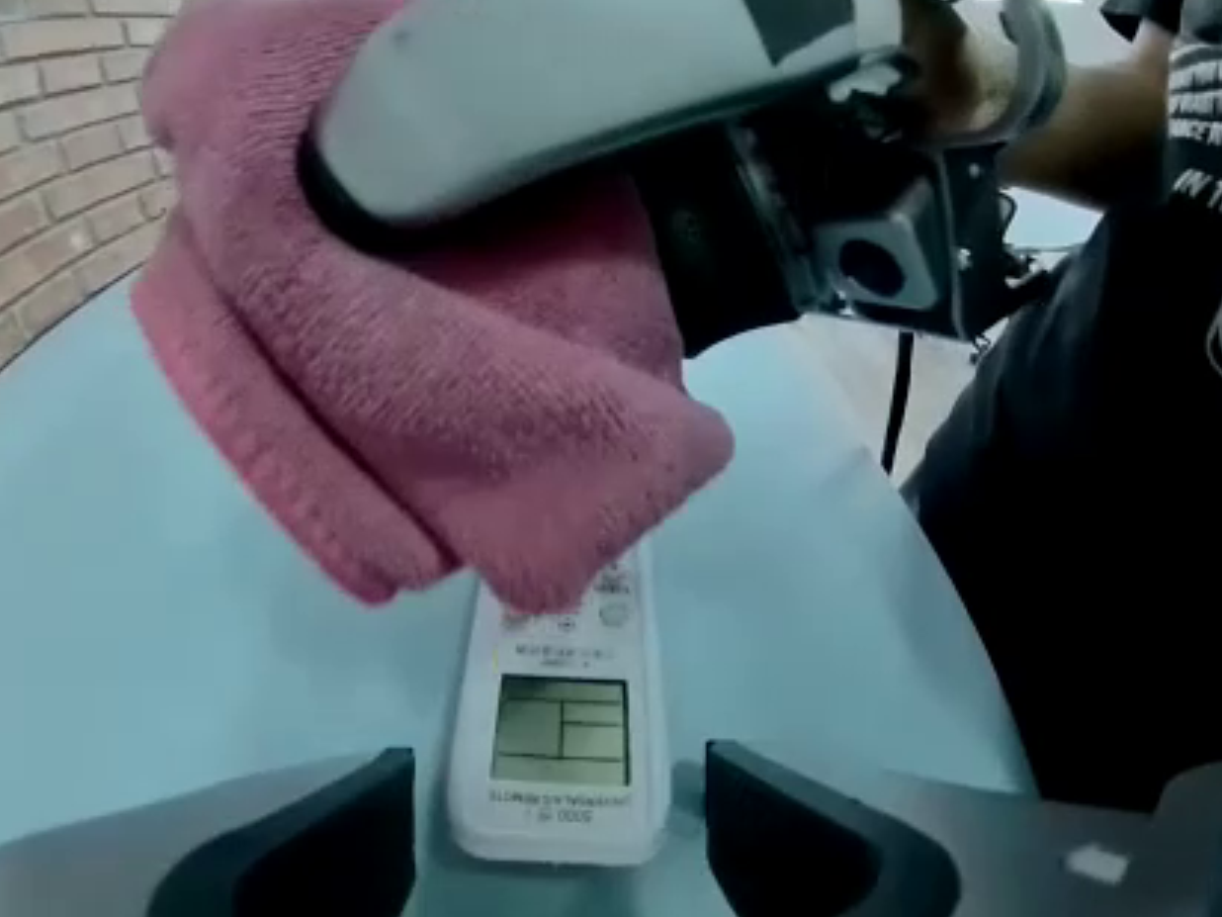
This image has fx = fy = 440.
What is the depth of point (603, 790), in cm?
8.6
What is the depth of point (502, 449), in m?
0.067
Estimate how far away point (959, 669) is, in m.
0.123
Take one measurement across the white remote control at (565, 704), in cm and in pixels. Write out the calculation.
Physical size ≈ 4.6 cm
Edge pixels: (461, 704), (662, 704)
Apparent size = 662 - 461 = 201 px
